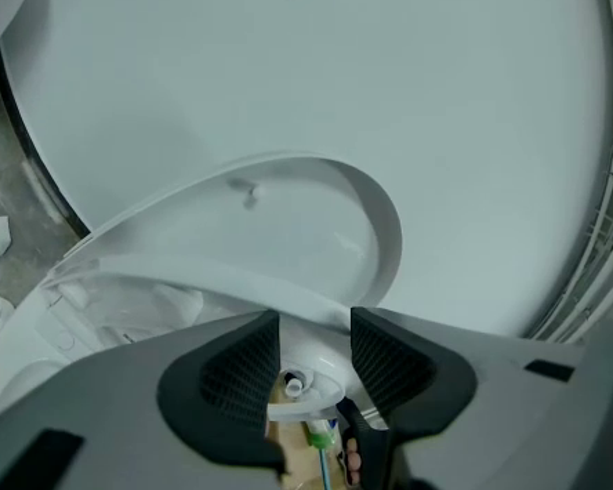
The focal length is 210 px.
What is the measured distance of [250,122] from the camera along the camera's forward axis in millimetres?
307

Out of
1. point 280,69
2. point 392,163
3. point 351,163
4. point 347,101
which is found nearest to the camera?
point 351,163

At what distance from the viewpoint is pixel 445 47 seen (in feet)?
0.937

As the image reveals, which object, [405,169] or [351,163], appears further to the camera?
[405,169]

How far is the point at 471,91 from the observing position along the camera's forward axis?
1.119ft

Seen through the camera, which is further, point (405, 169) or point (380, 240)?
point (405, 169)

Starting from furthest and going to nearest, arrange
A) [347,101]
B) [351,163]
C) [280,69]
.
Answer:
[347,101]
[280,69]
[351,163]

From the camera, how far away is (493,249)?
0.576 m

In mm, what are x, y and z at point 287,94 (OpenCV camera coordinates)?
(-34, -254, 296)

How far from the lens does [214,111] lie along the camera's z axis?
0.946ft

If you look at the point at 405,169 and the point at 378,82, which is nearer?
the point at 378,82

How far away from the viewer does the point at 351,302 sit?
385 mm

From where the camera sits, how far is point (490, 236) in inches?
21.48

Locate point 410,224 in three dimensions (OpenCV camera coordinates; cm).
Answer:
(24.5, -4.4, 45.7)

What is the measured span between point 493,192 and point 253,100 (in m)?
0.675

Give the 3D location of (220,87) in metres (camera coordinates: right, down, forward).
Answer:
(-0.148, -0.257, 0.272)

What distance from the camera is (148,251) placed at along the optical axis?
0.873 ft

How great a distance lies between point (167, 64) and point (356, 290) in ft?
1.728

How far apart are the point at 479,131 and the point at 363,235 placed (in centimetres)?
44.4

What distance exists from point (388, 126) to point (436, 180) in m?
0.181

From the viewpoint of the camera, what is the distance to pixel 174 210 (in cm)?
24.1

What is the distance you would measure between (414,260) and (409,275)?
0.047 metres

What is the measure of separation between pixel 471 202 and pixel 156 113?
0.749 m
